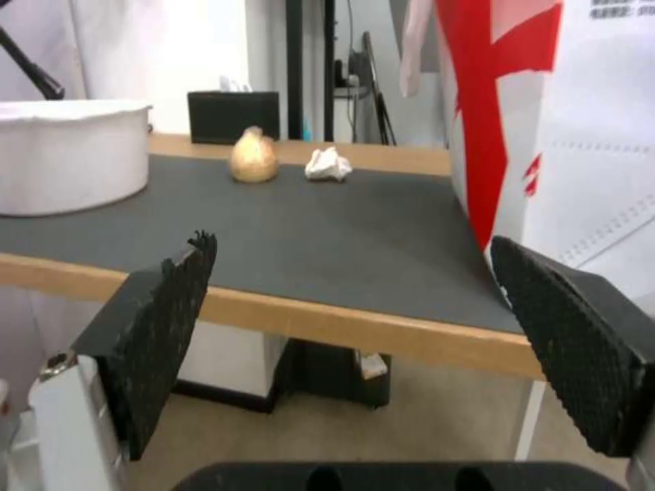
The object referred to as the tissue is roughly 2.9 in long.
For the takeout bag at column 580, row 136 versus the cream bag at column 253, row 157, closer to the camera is the takeout bag.
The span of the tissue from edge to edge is 2.0 in.
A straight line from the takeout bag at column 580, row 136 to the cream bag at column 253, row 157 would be 17.1 in long.
